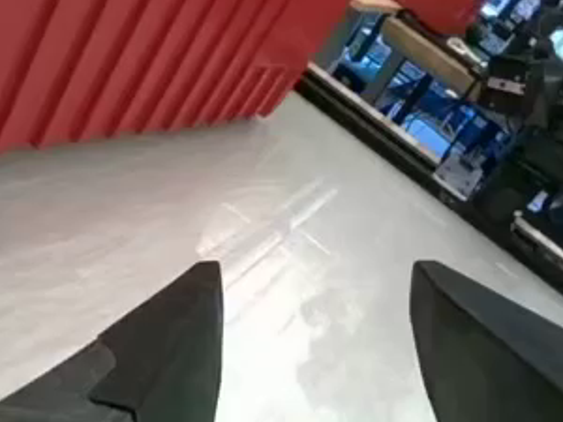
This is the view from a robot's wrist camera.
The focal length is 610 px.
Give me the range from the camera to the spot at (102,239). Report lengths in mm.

342 millimetres.

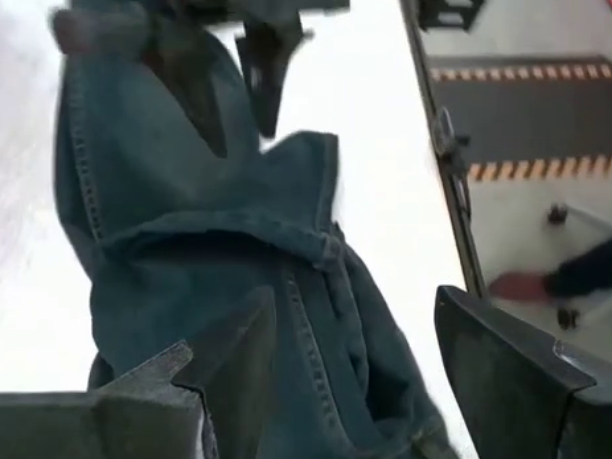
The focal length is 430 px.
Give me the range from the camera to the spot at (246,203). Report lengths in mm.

471 millimetres.

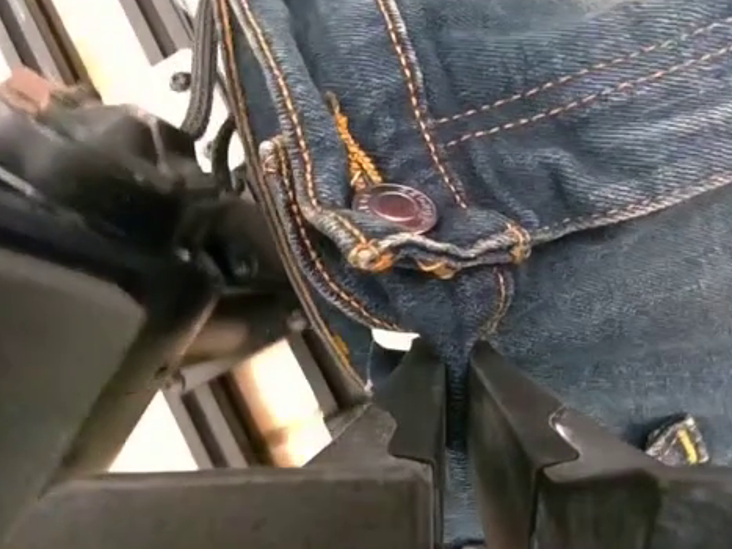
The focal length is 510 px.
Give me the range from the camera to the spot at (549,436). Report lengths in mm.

63 millimetres.

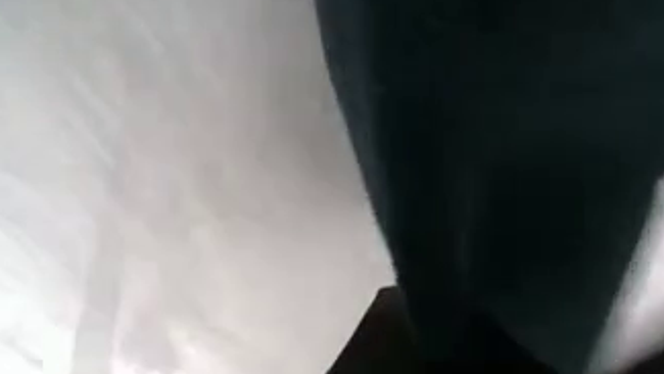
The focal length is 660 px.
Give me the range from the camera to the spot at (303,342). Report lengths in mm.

258 millimetres.

